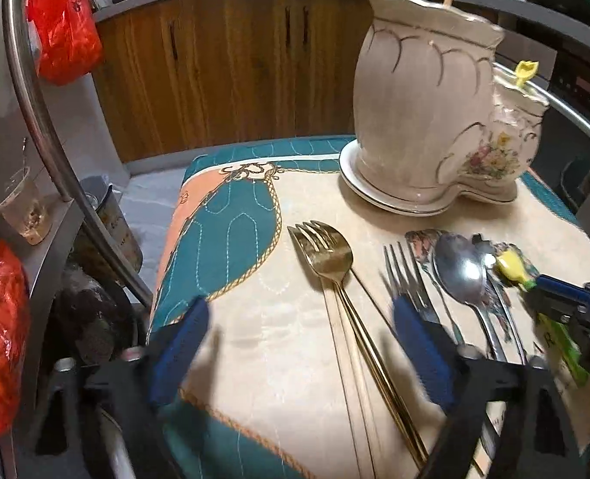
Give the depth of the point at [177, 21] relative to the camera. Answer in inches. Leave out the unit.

23.9

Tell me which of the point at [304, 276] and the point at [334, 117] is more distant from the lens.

point at [334, 117]

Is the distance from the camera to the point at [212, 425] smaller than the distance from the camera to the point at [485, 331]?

yes

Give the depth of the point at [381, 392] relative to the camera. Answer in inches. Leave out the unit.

4.5

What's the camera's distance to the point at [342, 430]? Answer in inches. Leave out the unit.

4.0

